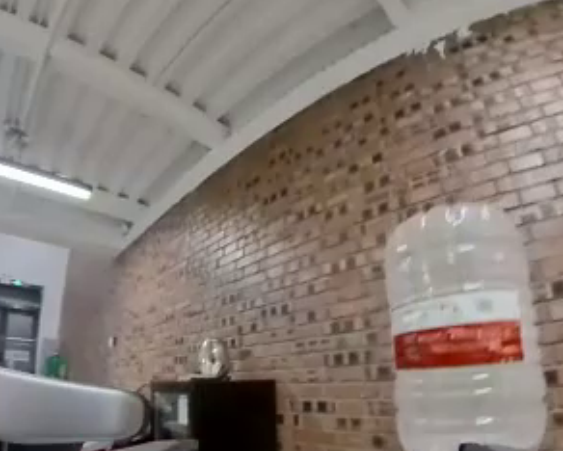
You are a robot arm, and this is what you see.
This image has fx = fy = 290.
* **depth to pixel x=365, y=135:** 1281 mm
* **line length pixel x=496, y=245 to pixel x=207, y=374:** 1180 mm
* **camera range to pixel x=496, y=245:** 345 mm
* **d(pixel x=365, y=135, pixel x=407, y=101):** 239 mm
* **depth of pixel x=486, y=101:** 929 mm
* **pixel x=280, y=426 ↔ pixel x=486, y=101 distance:** 1564 mm
* **pixel x=340, y=160 vs pixel x=280, y=426 farther:** Pixel x=340, y=160
